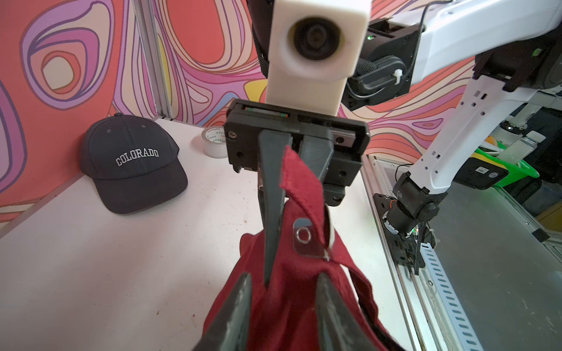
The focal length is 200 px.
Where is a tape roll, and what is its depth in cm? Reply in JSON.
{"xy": [213, 137], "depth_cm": 59.3}
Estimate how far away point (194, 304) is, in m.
0.307
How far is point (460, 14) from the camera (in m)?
0.205
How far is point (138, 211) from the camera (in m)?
0.406
